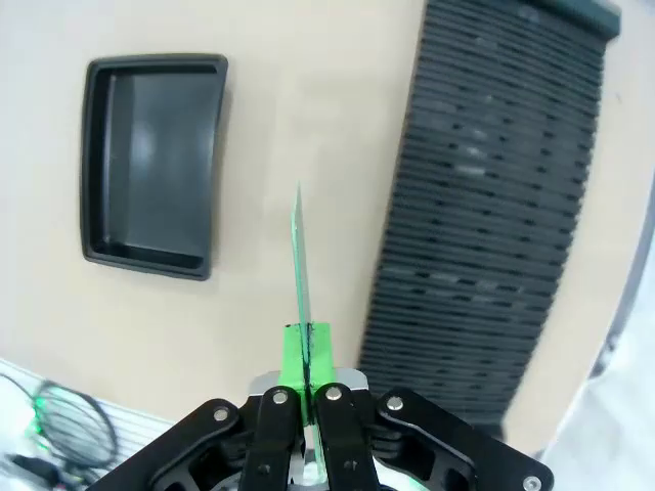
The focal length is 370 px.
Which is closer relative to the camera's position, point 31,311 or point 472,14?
point 472,14

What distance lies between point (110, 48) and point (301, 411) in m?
0.36

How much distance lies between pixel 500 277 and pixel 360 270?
0.13 meters

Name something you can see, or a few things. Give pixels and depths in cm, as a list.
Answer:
- black ribbed rack [491,205]: 29.2 cm

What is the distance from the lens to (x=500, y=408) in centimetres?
35.7

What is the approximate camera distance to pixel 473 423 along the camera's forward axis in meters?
0.36

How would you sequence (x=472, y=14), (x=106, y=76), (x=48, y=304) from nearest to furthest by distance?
(x=472, y=14) → (x=106, y=76) → (x=48, y=304)

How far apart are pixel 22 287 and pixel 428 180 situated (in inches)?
19.05

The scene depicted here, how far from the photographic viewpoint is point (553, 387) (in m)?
0.37

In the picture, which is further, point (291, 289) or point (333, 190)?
point (291, 289)

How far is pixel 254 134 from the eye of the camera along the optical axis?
0.30 metres

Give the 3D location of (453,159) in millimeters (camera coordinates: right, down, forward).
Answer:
(101, -77, 282)

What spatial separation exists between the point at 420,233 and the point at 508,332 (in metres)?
0.14

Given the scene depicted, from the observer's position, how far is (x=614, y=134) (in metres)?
0.28

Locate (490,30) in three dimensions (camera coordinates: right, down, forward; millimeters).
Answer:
(132, -184, 244)

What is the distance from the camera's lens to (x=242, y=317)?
1.150 ft

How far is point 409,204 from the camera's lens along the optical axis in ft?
0.95

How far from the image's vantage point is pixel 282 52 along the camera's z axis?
0.908 ft
